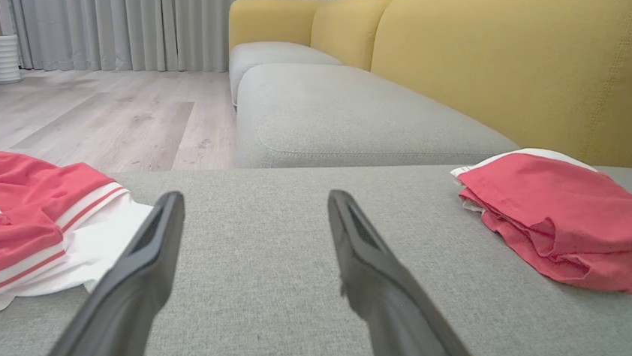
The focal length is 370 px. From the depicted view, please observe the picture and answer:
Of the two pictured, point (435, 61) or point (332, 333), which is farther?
point (435, 61)

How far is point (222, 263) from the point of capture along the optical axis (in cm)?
28.1

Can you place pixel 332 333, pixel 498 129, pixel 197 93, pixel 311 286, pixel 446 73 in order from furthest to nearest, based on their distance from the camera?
pixel 197 93, pixel 446 73, pixel 498 129, pixel 311 286, pixel 332 333

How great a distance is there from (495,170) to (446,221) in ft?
0.257

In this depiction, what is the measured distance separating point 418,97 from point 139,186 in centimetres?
88.1

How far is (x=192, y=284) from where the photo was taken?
10.09 inches

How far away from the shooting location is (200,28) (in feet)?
11.108

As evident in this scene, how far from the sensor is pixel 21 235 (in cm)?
21.8

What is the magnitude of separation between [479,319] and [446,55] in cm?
106.1

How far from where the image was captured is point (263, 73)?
1337 millimetres

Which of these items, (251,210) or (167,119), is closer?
(251,210)

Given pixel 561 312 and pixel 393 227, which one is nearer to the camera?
pixel 561 312

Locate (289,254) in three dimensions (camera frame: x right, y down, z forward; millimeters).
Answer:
(-22, 62, 299)

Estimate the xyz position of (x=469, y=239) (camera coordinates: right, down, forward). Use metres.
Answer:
(0.132, 0.054, 0.347)

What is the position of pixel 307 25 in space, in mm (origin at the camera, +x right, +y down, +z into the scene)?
(-68, -1154, 2773)

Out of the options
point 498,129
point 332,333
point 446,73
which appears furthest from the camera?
point 446,73

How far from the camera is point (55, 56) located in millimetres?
3122

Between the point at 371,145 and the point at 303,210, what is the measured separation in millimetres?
376

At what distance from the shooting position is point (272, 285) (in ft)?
0.875

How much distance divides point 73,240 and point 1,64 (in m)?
3.210

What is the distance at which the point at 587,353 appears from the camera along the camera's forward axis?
9.82 inches

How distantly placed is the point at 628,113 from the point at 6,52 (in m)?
3.461

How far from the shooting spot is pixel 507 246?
1.116 ft
